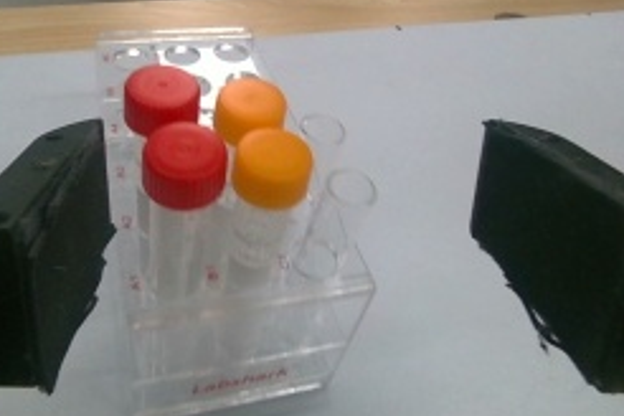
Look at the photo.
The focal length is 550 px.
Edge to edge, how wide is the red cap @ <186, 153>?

0.8 in

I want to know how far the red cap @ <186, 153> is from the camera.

5.3 in

